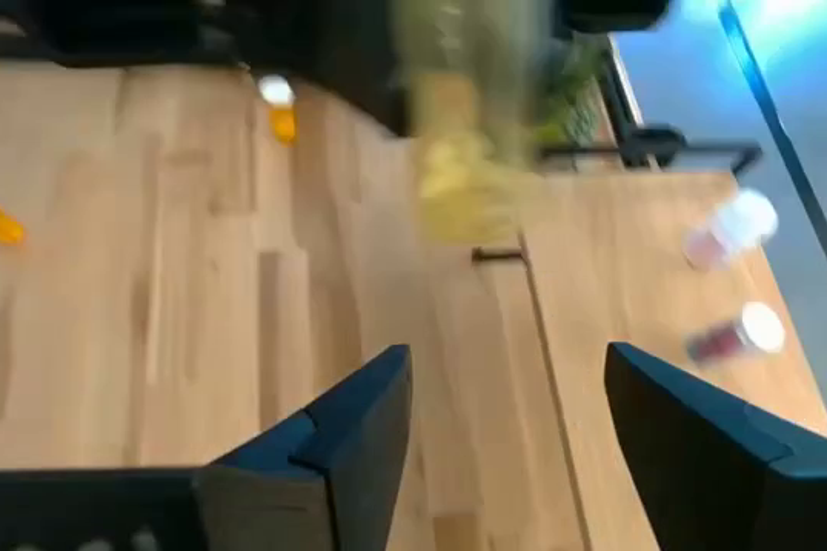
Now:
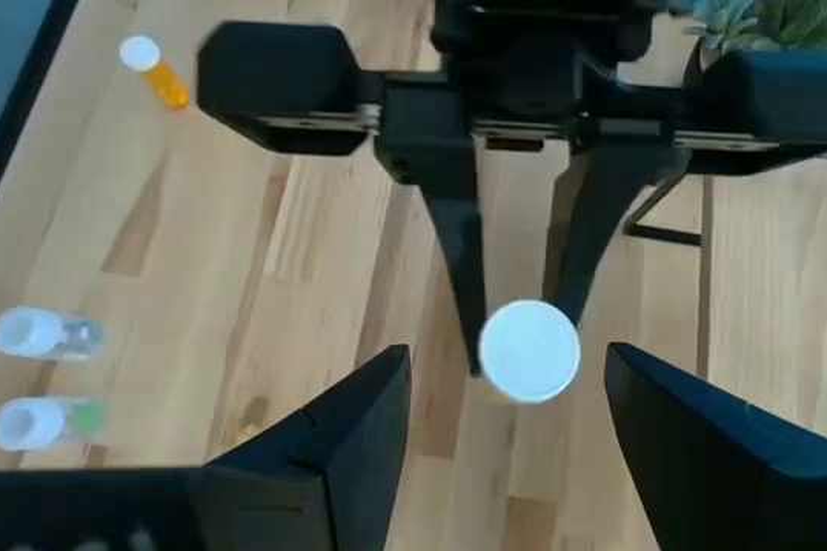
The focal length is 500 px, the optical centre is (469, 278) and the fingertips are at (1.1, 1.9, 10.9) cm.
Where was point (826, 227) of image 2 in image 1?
[604, 224]
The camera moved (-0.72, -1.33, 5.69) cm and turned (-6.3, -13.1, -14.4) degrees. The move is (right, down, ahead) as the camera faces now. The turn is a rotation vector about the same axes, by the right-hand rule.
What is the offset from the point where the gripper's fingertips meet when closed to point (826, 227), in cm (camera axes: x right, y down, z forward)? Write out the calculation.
Match in image 1: (604, 224)
Lens distortion: small
With the camera's turn undone = (604, 224) rotated by (6.3, 13.1, 14.4) degrees = (757, 215)
Shift in x = 757 - 826 = -69 px
Pixels from centre = 757 - 469 = 288 px
Depth = (focal length * move right - pixels from centre * move ahead) / shift = (500 * (-0.72) - 288 * 5.69) / (-69) = (-360 - 1638.72) / (-69) = -1998.72 / (-69) = 29.0 cm
Right of the camera ~ 20.9 cm
Down from the camera ~ -3.0 cm
From the fingertips = (right, down, depth) - fingertips = (20.9, -3.0, 29.0) - (1.1, 1.9, 10.9) = (19.8, -4.9, 18.1) cm
Would closing now pinch that exact spot? no
